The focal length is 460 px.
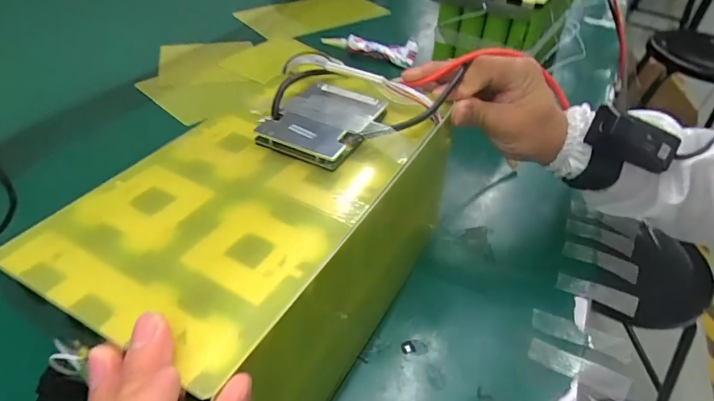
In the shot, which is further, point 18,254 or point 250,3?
point 250,3

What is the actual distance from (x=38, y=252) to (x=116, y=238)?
0.112ft

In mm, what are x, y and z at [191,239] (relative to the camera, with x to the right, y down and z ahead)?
(-86, 20, 241)

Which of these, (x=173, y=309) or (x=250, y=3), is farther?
(x=250, y=3)

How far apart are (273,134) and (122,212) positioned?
100 mm

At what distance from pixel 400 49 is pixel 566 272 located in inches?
18.05

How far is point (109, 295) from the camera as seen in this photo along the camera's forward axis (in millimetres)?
210

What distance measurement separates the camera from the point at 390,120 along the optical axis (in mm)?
345

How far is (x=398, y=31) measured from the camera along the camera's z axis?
1.030 meters

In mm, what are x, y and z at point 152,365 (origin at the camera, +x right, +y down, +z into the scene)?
(-76, 62, 173)

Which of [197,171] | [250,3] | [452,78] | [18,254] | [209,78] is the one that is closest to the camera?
[18,254]

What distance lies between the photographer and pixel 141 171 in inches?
10.91

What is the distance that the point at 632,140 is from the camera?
0.353 m

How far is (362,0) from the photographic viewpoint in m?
0.974

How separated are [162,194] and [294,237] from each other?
8.4 centimetres

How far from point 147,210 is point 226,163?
0.057 m

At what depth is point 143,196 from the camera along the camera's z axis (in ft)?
0.852

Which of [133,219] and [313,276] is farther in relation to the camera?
[133,219]

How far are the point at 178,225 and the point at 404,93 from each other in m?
0.185

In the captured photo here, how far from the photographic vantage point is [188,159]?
289 millimetres

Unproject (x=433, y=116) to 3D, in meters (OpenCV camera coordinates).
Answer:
(0.055, -0.061, 0.336)

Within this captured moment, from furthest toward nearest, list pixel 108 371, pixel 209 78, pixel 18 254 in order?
pixel 209 78, pixel 18 254, pixel 108 371

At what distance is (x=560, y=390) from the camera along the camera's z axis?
0.341 meters
